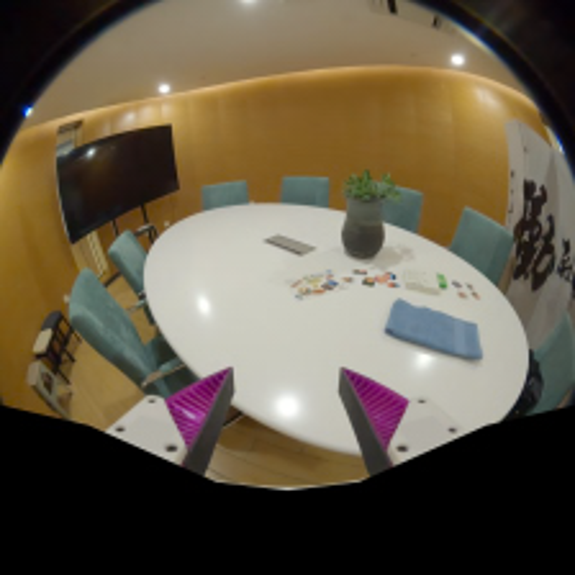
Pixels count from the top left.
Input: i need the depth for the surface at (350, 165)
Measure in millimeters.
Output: The depth is 2848 mm.
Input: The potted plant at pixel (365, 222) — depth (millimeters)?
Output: The depth is 898 mm.
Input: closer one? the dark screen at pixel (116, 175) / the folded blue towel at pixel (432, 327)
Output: Looks like the folded blue towel.
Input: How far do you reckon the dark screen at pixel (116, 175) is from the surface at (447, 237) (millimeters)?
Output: I get 4208 mm.
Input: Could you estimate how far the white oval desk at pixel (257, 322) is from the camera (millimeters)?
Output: Roughly 710 mm.
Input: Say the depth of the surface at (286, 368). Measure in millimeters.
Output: The depth is 556 mm.
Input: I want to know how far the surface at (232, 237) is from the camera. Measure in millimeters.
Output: About 1364 mm from the camera.
